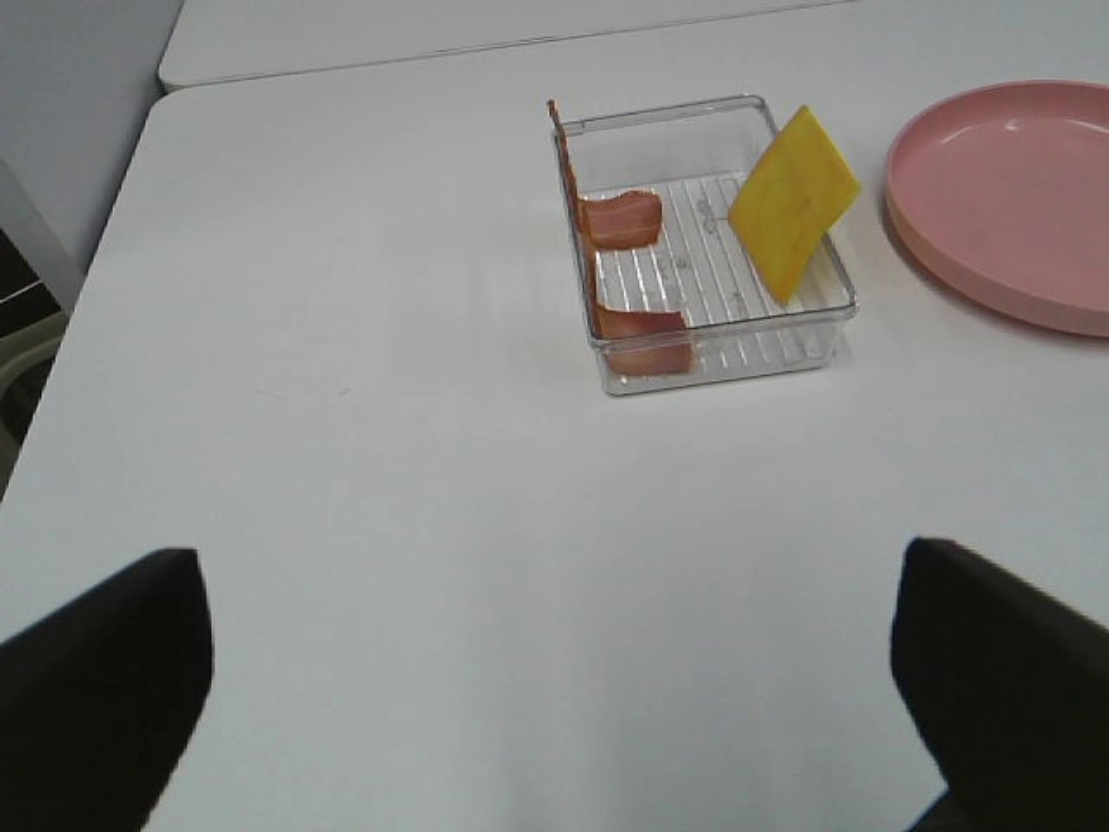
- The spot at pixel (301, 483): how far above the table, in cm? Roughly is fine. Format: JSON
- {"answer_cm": 0}
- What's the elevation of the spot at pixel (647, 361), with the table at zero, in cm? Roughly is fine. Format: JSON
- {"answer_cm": 2}
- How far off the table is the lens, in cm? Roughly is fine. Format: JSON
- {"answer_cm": 36}
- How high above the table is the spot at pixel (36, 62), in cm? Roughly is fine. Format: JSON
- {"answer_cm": 9}
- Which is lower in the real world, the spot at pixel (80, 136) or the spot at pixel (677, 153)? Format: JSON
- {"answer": "spot at pixel (677, 153)"}
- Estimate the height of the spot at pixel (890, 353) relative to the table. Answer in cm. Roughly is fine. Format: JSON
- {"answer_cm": 0}
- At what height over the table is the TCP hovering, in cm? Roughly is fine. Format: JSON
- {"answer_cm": 24}
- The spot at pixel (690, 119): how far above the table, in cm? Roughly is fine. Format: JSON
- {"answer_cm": 4}
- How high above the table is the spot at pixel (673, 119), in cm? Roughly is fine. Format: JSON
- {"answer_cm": 4}
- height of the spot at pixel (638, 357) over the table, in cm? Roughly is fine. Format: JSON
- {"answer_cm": 2}
